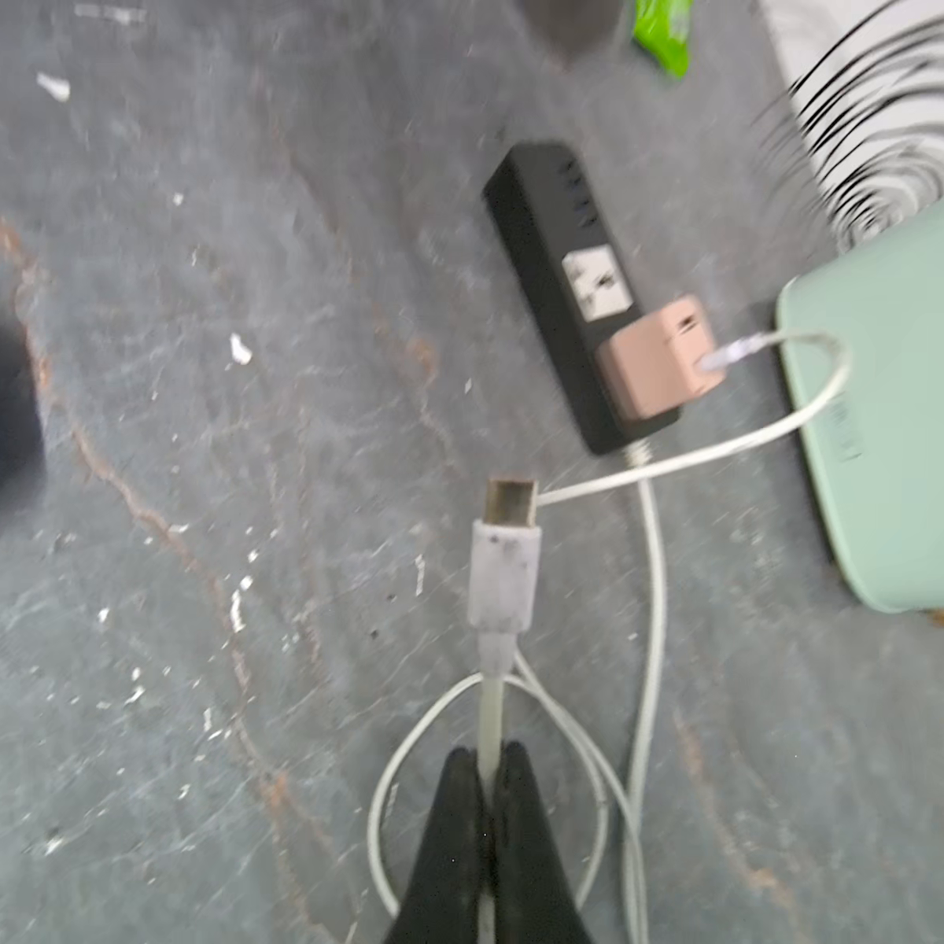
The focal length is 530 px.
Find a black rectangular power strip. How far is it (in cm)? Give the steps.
Position in the image: (537, 191)
Edge pixels: (532, 311), (623, 273)
Size in the image = sqrt((623 - 532)**2 + (311 - 273)**2) = 99 px
Real size ~ 5.3 cm
Depth = focal length * real size / size in the image = 530 * 5.3 / 99 = 28.4 cm
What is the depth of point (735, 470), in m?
0.34
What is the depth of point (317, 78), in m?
0.26
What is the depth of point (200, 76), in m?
0.24
